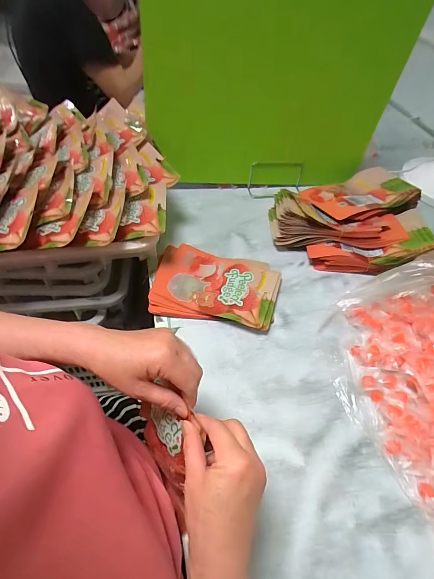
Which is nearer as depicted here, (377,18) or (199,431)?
(199,431)

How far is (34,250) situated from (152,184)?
280 millimetres

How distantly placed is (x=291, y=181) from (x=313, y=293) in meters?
0.392

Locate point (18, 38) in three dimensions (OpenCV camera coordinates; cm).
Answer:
(-73.3, -93.0, 117.6)

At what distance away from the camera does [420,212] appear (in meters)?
0.883

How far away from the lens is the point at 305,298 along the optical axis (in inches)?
26.89

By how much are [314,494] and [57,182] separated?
710 millimetres

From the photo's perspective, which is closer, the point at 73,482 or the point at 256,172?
the point at 73,482

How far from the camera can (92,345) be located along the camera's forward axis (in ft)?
1.102

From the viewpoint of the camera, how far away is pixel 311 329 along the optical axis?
62.9 centimetres

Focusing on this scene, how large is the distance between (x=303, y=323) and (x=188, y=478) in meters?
0.410

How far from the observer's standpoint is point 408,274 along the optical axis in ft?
1.835

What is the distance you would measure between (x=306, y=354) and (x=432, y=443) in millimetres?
223

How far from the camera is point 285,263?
2.440 ft

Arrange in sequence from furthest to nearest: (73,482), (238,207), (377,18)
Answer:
(238,207) → (377,18) → (73,482)

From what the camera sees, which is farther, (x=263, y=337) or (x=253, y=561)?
(x=263, y=337)

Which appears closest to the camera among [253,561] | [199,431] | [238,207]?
[199,431]

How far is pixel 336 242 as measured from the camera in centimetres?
73.2

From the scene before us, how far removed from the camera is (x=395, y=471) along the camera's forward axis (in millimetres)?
477

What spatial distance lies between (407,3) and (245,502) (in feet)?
2.362

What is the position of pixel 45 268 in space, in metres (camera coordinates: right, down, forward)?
(-0.339, -0.043, 0.631)

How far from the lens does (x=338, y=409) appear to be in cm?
53.2

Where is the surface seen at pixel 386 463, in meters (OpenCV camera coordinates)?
(0.257, 0.263, 0.486)
